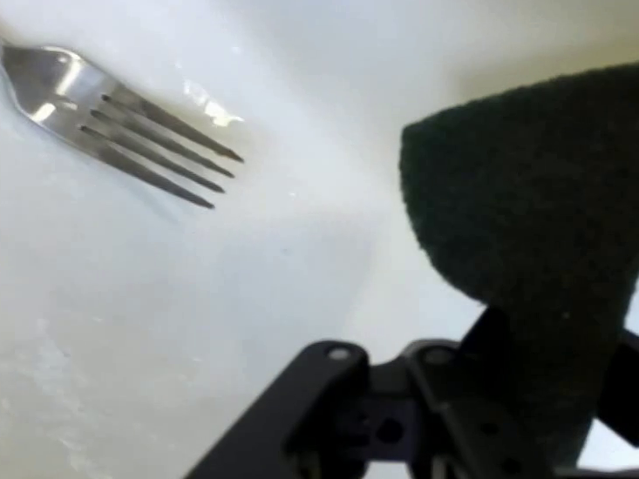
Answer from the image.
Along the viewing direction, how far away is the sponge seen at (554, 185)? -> 0.116 meters
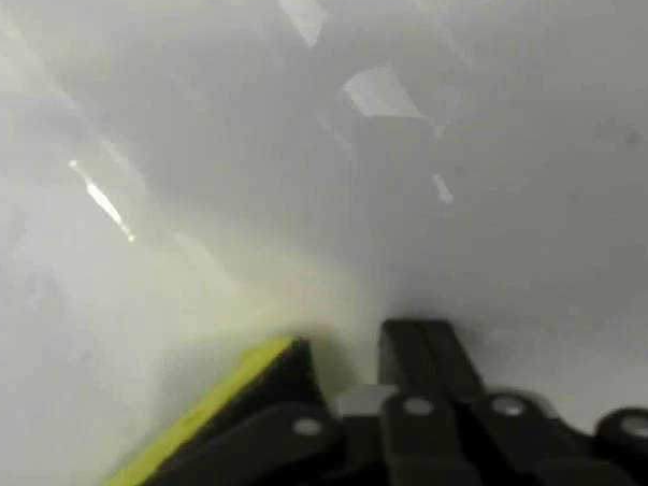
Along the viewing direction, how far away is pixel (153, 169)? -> 0.172 meters
